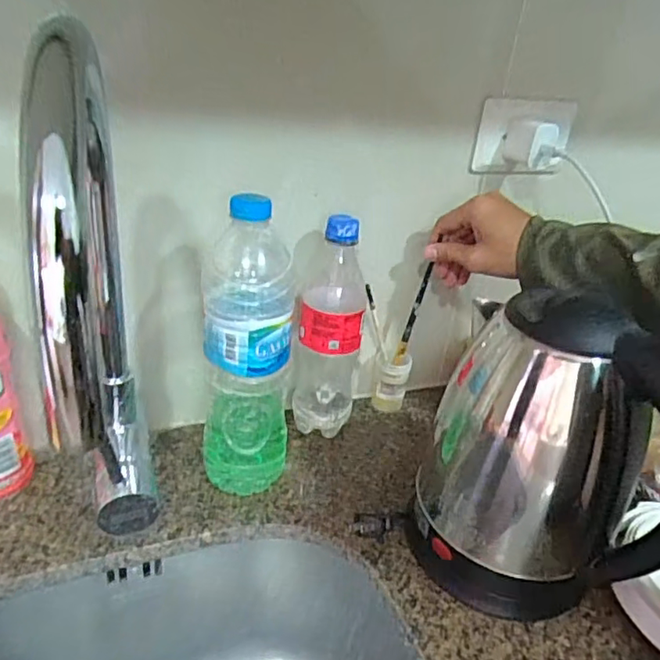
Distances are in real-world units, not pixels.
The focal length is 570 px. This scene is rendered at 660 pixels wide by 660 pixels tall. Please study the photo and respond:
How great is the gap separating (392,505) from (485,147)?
36.4 centimetres

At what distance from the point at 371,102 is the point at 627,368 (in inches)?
22.39

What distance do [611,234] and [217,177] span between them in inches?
13.66

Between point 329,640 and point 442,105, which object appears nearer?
point 329,640

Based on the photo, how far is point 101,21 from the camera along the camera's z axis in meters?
0.663

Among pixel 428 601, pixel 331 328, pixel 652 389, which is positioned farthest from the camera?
pixel 331 328

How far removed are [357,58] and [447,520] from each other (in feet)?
1.823

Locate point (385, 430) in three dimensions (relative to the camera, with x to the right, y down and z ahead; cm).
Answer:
(6.3, 11.3, 63.6)

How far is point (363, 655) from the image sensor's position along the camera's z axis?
0.572 metres

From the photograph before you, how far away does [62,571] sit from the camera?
0.447 m

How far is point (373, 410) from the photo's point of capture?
0.663 m

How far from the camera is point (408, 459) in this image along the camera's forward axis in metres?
0.599

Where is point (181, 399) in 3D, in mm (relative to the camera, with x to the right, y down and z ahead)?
(-155, 73, 590)

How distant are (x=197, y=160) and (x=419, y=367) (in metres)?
0.364

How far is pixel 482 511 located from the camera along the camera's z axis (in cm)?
43.1

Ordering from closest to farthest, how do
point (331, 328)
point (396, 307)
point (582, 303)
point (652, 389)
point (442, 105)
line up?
point (652, 389)
point (582, 303)
point (331, 328)
point (396, 307)
point (442, 105)

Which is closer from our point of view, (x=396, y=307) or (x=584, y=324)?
(x=584, y=324)

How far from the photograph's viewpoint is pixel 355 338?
1.846 ft

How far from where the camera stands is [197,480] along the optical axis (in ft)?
1.764

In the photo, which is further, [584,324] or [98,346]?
[98,346]

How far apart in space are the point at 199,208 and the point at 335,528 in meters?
0.316

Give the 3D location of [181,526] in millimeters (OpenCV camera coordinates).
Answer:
(-129, 170, 491)

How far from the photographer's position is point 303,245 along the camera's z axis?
562mm
